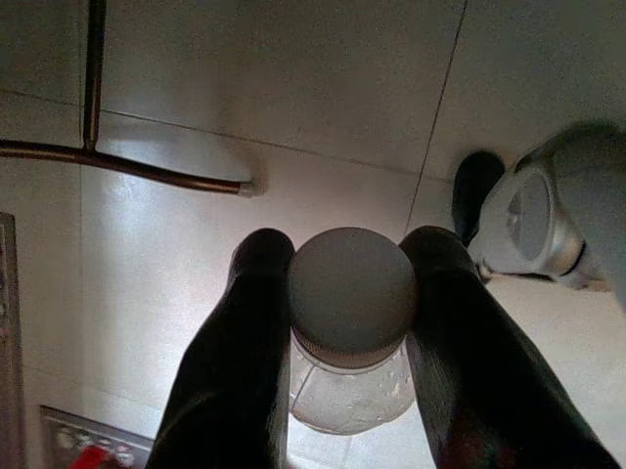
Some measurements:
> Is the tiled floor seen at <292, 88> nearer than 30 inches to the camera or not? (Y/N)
Y
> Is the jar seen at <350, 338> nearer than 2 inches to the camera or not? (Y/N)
N
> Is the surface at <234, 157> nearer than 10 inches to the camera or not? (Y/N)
N
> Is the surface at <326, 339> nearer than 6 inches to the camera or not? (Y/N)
Y
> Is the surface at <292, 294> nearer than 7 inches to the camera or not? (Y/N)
Y
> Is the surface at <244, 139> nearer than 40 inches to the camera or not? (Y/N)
Y
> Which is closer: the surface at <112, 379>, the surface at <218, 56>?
surface at <218, 56>
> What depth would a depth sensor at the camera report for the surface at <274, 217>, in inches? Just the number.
26.0
